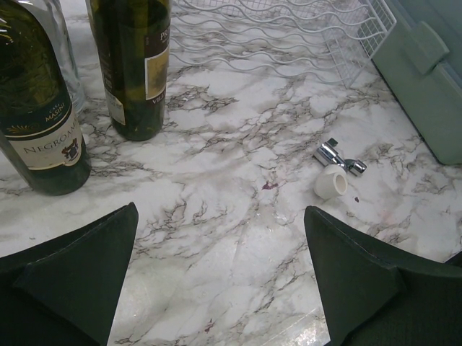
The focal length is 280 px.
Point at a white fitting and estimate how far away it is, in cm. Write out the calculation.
Position in the image: (330, 184)
Edges: (314, 184), (345, 178)
Apparent size = √((345 - 314)² + (184 - 178)²) = 32 px
Physical size ≈ 4.4 cm
Depth = focal length × physical size / apparent size = 280 × 4.4 / 32 = 38.5 cm
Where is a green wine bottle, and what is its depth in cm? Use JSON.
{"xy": [131, 28], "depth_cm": 26.0}
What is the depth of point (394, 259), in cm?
7.8
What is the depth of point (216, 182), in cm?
40.2
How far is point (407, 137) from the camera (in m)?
0.558
